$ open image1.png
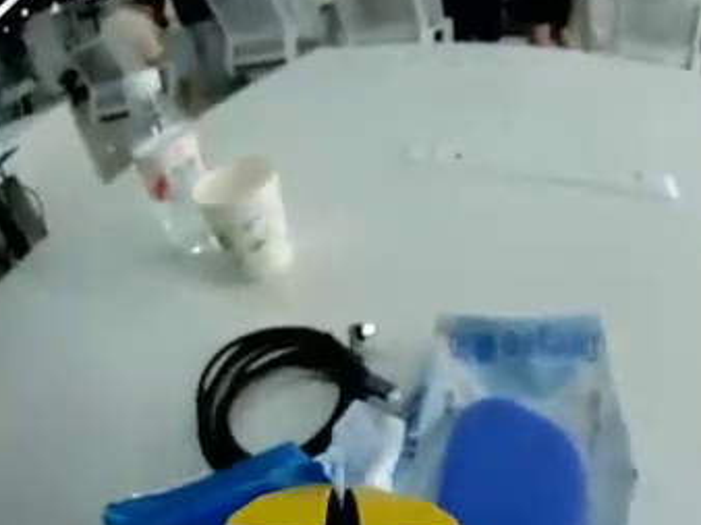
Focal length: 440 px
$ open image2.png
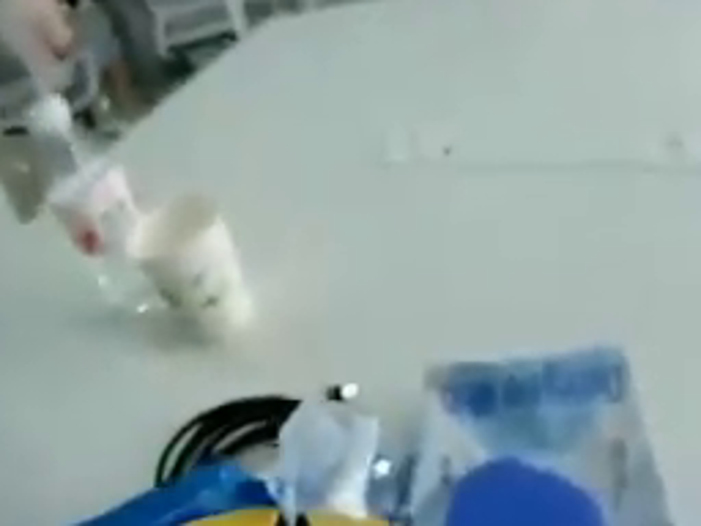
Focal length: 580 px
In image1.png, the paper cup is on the left.
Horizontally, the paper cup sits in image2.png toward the left.
